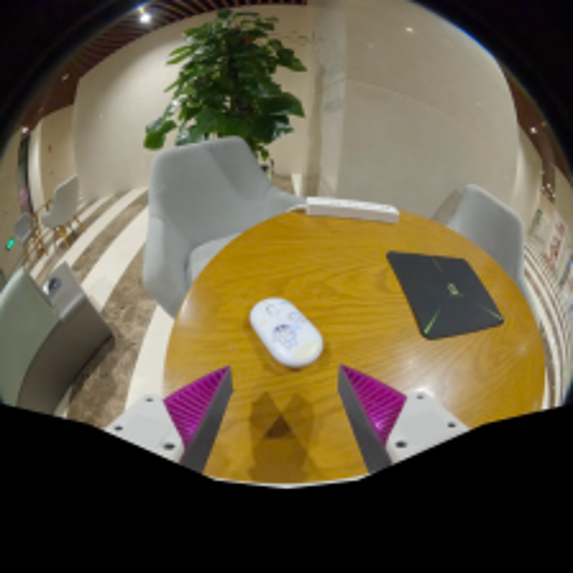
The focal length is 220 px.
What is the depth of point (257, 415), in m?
0.196
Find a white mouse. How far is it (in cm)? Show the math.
Pixel: (290, 338)
Edges: (268, 350), (302, 316)
Size in the image = sqrt((302 - 268)**2 + (350 - 316)**2) = 48 px
Actual size ~ 5.6 cm
Distance from the camera = focal length * actual size / size in the image = 220 * 5.6 / 48 = 25.7 cm
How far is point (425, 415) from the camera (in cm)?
7.5
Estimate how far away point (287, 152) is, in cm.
289.0
